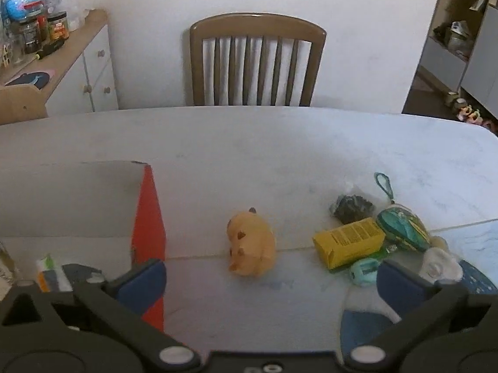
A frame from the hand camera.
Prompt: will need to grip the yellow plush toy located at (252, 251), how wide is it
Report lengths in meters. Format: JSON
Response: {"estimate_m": 0.043}

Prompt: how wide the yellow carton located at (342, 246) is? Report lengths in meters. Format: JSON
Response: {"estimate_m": 0.039}

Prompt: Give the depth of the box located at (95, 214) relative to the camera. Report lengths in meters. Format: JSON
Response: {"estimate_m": 0.314}

